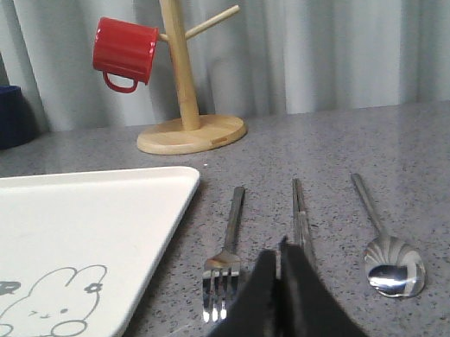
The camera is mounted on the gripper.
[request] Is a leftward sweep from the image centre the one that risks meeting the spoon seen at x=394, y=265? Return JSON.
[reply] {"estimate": "no"}
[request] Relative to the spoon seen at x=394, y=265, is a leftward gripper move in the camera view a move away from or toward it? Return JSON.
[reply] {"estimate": "away from"}
